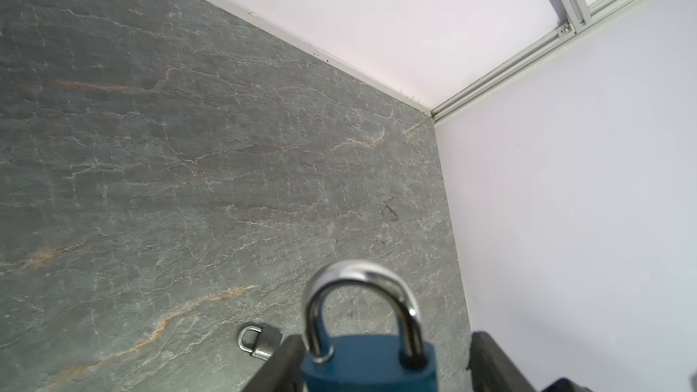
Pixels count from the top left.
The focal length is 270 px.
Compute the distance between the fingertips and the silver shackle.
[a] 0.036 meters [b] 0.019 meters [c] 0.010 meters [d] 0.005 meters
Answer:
[a]
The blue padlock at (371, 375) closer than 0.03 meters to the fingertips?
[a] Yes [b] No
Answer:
[a]
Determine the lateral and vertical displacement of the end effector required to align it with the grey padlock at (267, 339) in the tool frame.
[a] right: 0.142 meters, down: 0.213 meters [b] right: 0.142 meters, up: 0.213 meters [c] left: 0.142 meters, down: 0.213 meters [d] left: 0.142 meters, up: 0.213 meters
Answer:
[c]
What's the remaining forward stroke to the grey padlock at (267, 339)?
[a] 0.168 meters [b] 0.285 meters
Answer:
[a]
